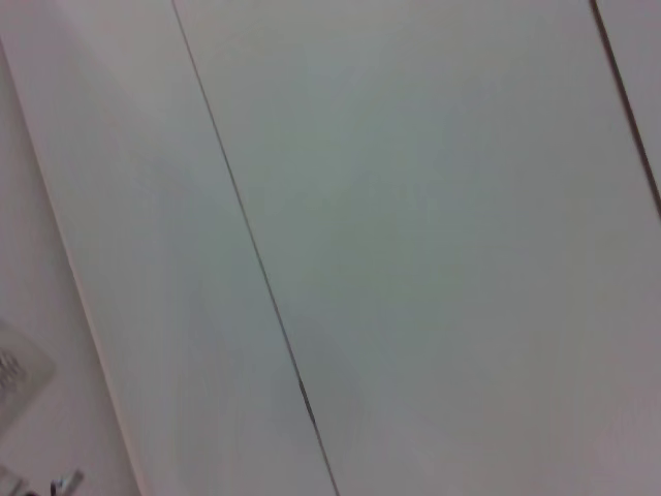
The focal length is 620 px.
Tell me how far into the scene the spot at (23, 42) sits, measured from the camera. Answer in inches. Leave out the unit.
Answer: 38.1
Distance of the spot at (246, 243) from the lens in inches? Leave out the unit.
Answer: 27.9
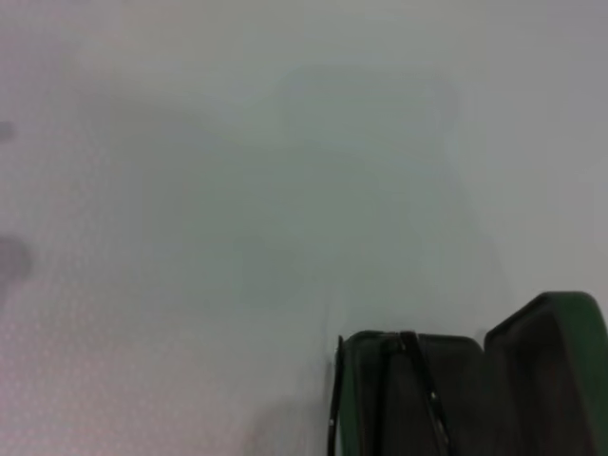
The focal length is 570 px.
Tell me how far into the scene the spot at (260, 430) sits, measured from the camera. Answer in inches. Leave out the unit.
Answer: 8.2
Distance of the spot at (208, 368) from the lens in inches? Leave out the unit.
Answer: 8.3
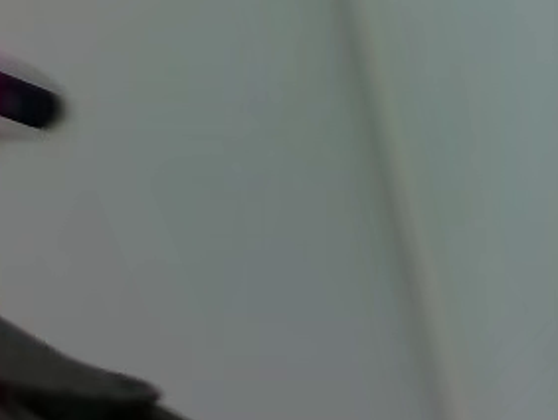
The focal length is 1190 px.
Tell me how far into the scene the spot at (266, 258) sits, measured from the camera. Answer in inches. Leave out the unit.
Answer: 37.8
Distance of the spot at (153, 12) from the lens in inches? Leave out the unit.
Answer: 37.1
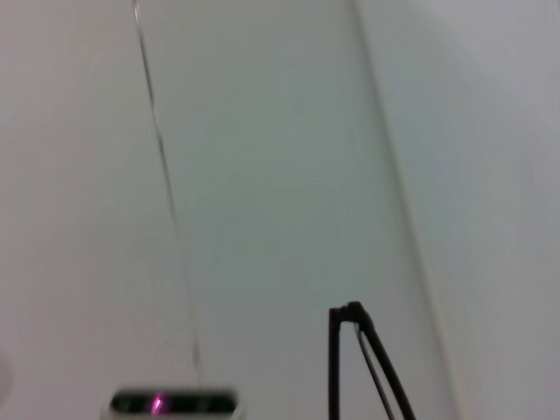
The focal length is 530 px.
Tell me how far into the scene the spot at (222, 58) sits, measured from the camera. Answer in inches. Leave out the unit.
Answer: 36.9
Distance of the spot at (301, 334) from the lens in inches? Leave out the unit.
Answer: 33.7
